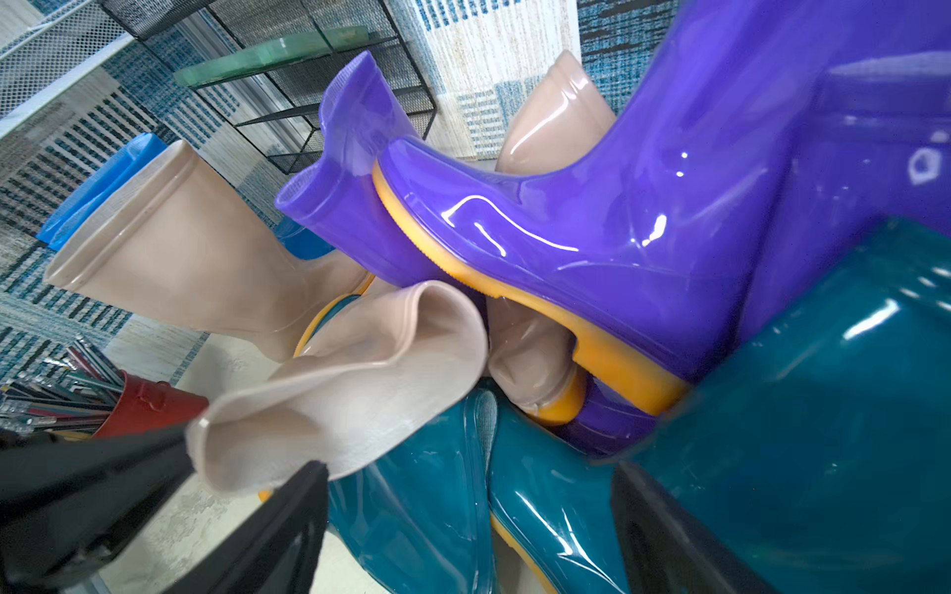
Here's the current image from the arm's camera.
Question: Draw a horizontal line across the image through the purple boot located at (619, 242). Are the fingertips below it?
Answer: Yes.

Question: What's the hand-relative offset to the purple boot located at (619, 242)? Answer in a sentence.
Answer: Getting the fingertips onto the purple boot located at (619, 242) requires moving 7.7 cm right, 3.2 cm up and 10.6 cm forward.

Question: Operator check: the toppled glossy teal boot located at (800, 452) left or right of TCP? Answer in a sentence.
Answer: To reach the toppled glossy teal boot located at (800, 452), the hand has to go right.

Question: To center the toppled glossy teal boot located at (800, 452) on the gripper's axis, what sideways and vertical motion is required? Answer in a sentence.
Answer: In the tool frame, pointing the fingers straight at the toppled glossy teal boot located at (800, 452) calls for a shift of 13.1 cm right and 2.4 cm down.

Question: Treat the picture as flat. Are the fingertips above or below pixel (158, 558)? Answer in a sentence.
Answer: The fingertips appear above pixel (158, 558) in the picture.

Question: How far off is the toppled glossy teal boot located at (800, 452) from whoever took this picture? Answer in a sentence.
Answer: Measured from the camera, the toppled glossy teal boot located at (800, 452) is 13.3 cm away.

